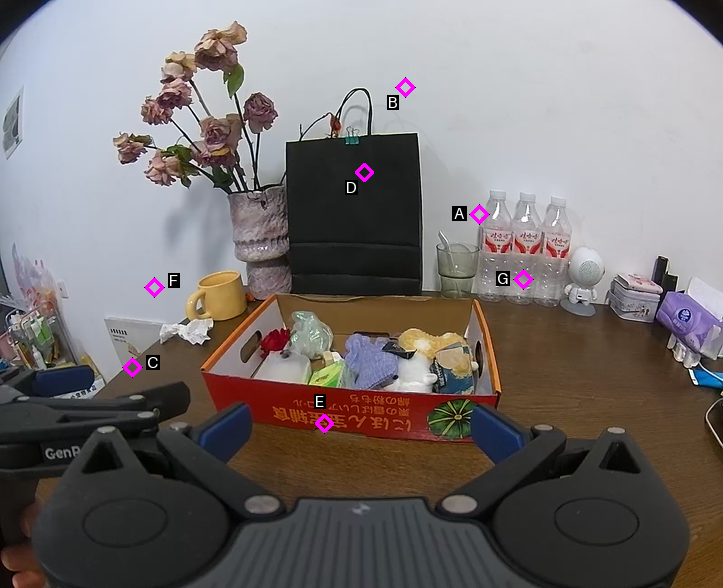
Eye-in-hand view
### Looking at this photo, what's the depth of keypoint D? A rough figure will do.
Depth: 0.55 m.

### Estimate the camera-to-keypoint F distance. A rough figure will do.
Keypoint F sits about 0.95 m away.

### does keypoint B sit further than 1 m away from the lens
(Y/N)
N

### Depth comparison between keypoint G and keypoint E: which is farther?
Keypoint G is further.

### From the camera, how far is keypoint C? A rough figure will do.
Approximately 0.50 m.

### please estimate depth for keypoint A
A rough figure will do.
0.64 m, roughly.

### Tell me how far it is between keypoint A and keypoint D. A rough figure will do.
Around 0.25 m.

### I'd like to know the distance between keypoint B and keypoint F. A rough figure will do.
I get 0.94 m.

